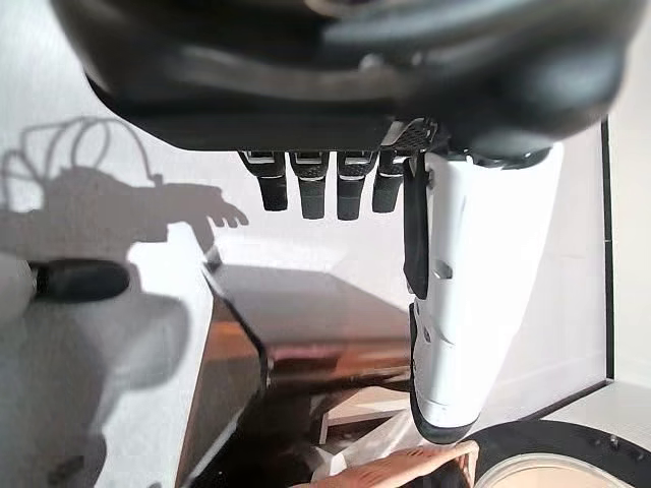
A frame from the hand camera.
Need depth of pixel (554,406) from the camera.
122.0 centimetres.
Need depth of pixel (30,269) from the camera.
46.5 centimetres.
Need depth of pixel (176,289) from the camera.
56.7 centimetres.
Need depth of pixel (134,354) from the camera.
54.5 centimetres.
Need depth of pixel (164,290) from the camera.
55.8 centimetres.
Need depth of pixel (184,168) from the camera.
56.5 centimetres.
